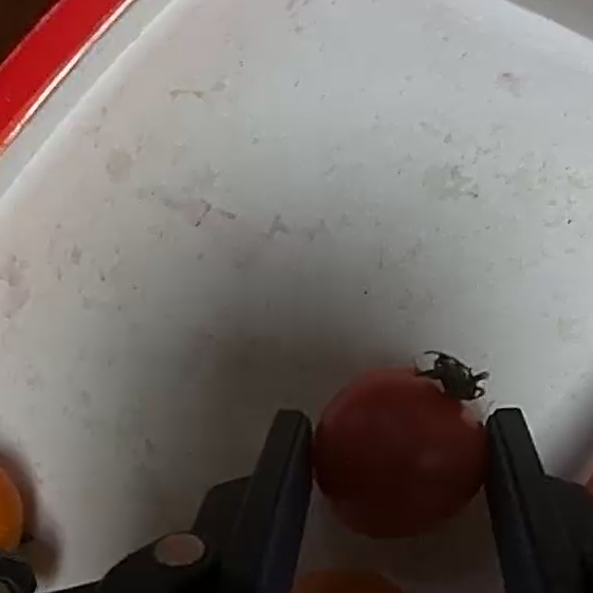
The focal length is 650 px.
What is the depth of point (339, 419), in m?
0.111
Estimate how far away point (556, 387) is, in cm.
13.9
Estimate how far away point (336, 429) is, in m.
0.110
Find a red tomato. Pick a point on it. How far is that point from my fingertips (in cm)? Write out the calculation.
Where the fingertips would meet: pixel (398, 447), depth: about 12.9 cm
Red tomato: pixel (402, 465), depth: about 10.4 cm
Ahead = object depth - fingertip depth = 10.4 - 12.9 = -2.5 cm
Right of the fingertips: about 0.0 cm
Down from the fingertips: about -0.4 cm
Distance = sqrt(ahead^2 + right^2 + down^2) = sqrt((-2.5)^2 + 0.0^2 + (-0.4)^2) = 2.5 cm
